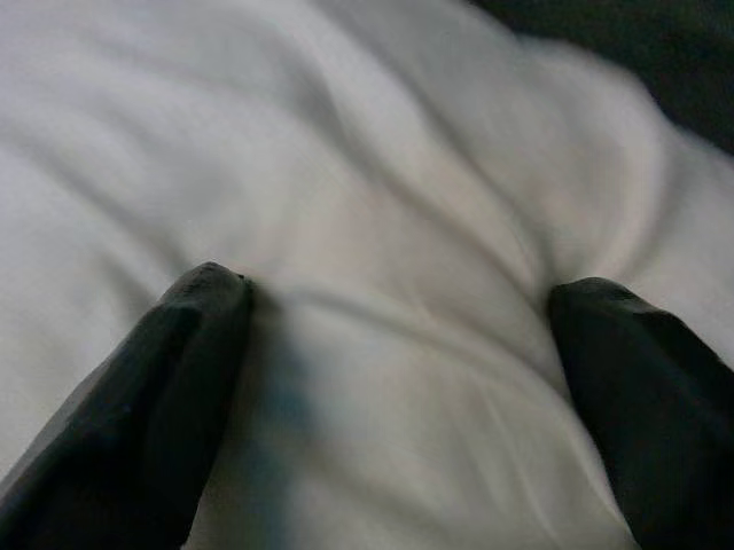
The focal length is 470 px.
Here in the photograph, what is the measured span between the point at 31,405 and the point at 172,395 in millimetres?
36

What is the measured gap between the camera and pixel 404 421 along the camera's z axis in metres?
0.08

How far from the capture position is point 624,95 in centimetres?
11.8

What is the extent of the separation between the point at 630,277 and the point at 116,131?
117 millimetres

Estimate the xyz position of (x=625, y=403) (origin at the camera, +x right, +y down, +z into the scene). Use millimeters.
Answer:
(40, 20, 72)

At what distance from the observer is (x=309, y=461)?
80 millimetres

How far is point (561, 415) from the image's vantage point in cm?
8.0

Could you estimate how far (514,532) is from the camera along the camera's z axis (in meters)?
0.07

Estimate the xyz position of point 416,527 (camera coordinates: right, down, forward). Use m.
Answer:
(0.008, 0.040, 0.074)

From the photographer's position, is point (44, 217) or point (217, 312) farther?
point (44, 217)

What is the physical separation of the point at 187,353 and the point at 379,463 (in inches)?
1.42

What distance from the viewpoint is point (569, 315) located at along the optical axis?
8.6cm

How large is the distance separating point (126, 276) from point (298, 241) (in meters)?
0.04

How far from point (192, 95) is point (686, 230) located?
0.375ft

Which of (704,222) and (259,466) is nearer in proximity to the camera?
(259,466)

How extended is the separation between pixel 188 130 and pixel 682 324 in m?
0.10

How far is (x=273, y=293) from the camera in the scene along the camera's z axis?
9.8 centimetres

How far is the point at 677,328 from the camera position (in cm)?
7.2

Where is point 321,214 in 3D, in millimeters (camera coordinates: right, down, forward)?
(-10, -12, 99)

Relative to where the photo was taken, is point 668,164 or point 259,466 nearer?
point 259,466

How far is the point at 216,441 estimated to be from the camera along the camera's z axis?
76 mm
